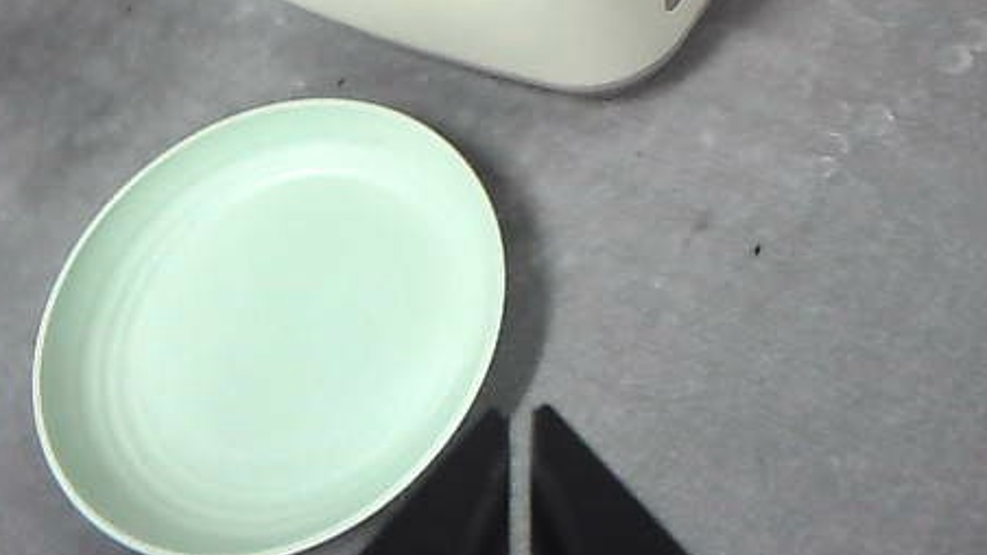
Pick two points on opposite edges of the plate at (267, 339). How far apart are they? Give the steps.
Physical size ≈ 19.8 cm
Edge pixels: (85, 516), (451, 150)
Apparent size = √((451 - 85)² + (516 - 150)²) = 518 px
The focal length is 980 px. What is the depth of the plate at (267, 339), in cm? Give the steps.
Distance from the camera = focal length · physical size / apparent size = 980 · 19.8 / 518 = 37.5 cm
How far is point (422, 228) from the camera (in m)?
0.418
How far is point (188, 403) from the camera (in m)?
0.405
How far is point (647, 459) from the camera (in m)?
0.357
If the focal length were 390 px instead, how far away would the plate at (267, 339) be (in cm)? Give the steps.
Distance from the camera = focal length · physical size / apparent size = 390 · 19.8 / 518 = 14.9 cm
